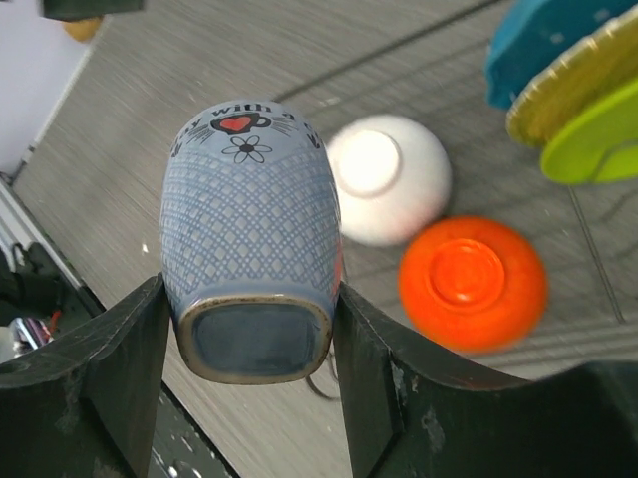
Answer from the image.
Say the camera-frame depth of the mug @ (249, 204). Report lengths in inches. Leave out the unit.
4.7

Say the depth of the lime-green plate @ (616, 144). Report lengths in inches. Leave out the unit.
10.7

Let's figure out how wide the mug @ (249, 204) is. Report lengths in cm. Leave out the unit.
5.4

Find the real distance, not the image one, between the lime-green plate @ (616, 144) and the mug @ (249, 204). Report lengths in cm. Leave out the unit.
28.0

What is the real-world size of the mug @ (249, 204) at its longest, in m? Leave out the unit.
0.095

